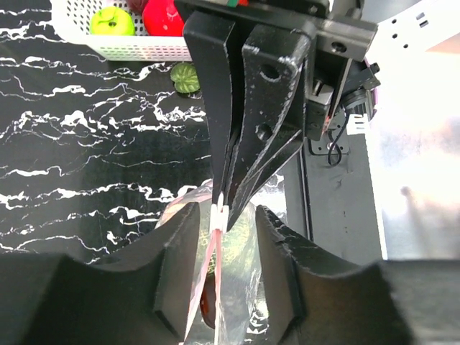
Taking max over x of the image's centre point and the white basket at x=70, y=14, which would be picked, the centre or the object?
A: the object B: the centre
B

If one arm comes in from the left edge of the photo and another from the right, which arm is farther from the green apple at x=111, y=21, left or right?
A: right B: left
A

